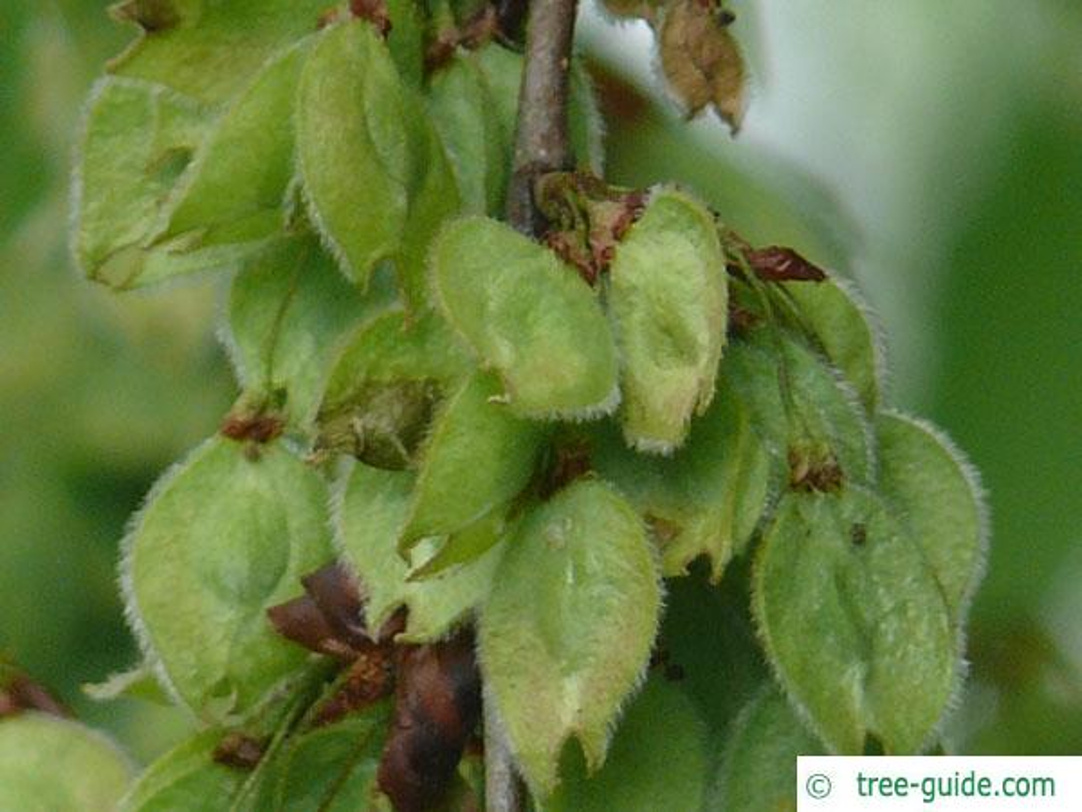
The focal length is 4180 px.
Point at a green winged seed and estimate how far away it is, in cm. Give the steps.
Location: (568, 625)
Edges: (540, 794), (594, 480)
Size in pixels = sqrt((594 - 540)**2 + (794 - 480)**2) = 319 px
Physical size ~ 1.6 cm
Distance from the camera = focal length * physical size / size in pixels = 4180 * 1.6 / 319 = 21.0 cm
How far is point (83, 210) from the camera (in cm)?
23.3
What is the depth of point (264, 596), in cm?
22.8
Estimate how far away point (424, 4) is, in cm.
22.9
